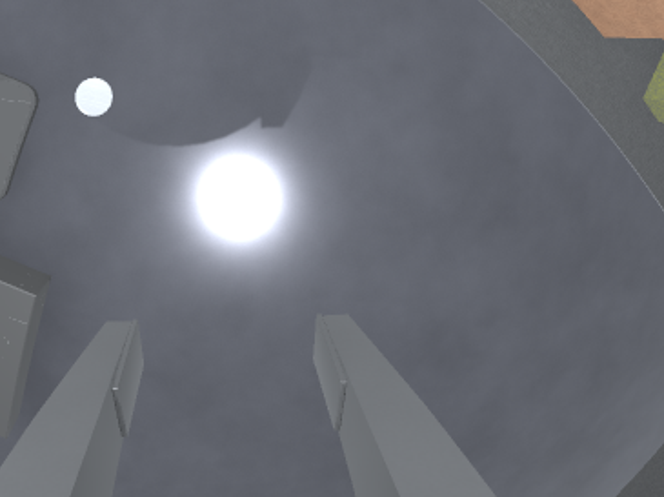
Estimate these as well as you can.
camera to the coin at [93, 97] distance pls
Measure in cm.

Around 21.7 cm

Pick the nearer of the spot at pixel [550, 148] and the spot at pixel [182, 44].

The spot at pixel [182, 44]

distance camera the spot at pixel [42, 246]
Measure in cm.

Around 23.8 cm

Looking at this photo, is the spot at pixel [563, 110] farther from the camera than the spot at pixel [0, 275]?

Yes

Estimate the depth separation of the spot at pixel [581, 39] relative to the spot at pixel [206, 259]. Measure in cm.

Around 99.5 cm

how far is the spot at pixel [206, 259] from the coin at [93, 97] in real life
Measure in cm.

Around 11.0 cm

